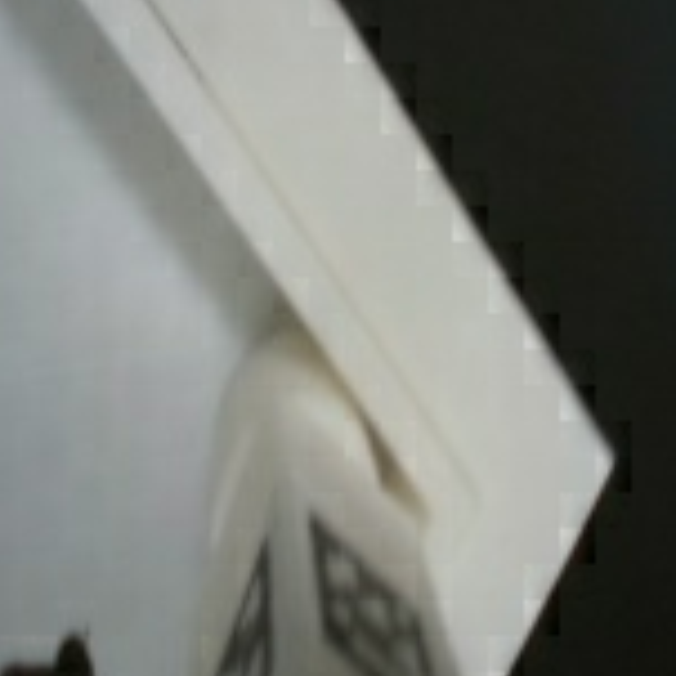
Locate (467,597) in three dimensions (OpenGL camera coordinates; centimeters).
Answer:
(2.7, -3.1, -14.9)

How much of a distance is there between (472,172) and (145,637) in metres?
0.099

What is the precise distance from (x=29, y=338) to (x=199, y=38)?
6.0 centimetres

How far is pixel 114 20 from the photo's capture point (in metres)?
0.121

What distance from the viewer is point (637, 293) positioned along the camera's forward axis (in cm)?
17.3

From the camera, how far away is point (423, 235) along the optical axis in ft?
0.442

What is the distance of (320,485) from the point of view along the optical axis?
11.6 cm

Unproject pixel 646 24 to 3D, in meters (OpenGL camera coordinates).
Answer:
(0.071, 0.041, -0.163)

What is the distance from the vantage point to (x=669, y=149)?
168 millimetres

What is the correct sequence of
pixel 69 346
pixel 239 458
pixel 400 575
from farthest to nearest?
pixel 69 346
pixel 239 458
pixel 400 575

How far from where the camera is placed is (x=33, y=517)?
161mm

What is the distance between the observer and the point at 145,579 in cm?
16.7

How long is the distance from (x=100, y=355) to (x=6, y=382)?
20 mm

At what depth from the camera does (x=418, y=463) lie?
0.143m

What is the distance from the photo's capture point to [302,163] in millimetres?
130

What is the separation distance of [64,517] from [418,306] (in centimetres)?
8.5

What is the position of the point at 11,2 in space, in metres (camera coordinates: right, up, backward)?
(-0.065, 0.038, -0.143)

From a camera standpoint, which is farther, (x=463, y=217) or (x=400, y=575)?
(x=463, y=217)

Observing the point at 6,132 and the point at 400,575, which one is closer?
the point at 400,575

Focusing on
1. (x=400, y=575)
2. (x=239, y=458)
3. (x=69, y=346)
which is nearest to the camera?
(x=400, y=575)

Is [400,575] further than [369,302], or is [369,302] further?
[369,302]
